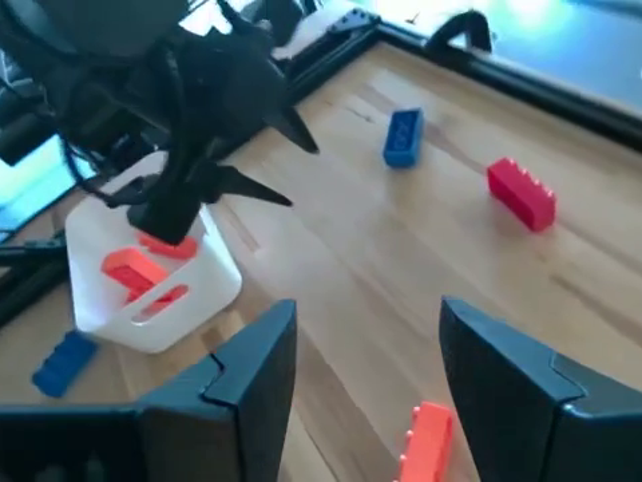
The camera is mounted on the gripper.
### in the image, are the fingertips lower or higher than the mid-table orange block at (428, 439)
higher

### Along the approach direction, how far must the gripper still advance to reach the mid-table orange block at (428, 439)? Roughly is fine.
about 5 in

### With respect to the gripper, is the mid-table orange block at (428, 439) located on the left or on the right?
right

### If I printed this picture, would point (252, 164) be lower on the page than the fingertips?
no

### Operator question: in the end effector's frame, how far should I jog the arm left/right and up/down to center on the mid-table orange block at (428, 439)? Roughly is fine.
right 2 in and down 6 in

